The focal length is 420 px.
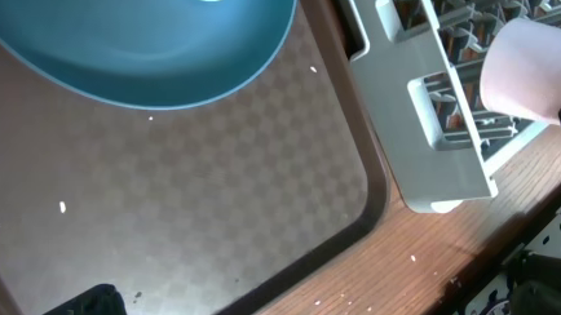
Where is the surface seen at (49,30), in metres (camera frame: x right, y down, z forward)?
(-0.141, -0.078, 0.269)

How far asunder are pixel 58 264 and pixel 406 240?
29.3 cm

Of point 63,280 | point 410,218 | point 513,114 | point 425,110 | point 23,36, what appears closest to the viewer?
point 23,36

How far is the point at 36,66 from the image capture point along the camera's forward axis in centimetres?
22.6

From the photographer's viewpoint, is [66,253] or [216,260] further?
[216,260]

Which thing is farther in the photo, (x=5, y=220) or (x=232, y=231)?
(x=232, y=231)

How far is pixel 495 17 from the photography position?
1.440 feet

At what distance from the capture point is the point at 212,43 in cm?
31.4

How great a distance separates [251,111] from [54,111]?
0.132m

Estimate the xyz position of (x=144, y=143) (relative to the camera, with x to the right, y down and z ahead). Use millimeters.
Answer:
(-92, -9, 296)

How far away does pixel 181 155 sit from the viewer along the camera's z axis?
30.7 cm

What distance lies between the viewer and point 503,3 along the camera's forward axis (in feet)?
1.506

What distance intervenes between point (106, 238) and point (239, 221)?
9.2 cm

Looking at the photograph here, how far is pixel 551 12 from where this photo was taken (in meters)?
0.494

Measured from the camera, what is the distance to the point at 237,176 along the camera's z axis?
12.81 inches

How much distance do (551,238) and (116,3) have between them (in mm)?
505

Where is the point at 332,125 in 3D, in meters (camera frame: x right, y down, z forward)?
(0.046, -0.028, 0.365)

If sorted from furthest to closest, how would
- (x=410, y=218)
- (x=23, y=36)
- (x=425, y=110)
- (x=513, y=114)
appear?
(x=410, y=218), (x=425, y=110), (x=513, y=114), (x=23, y=36)

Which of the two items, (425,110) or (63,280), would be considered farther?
(425,110)

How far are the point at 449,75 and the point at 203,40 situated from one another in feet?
0.598

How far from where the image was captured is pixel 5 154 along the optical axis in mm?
261

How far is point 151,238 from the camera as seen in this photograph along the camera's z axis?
0.972ft

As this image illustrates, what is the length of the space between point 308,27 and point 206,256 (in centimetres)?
20.4
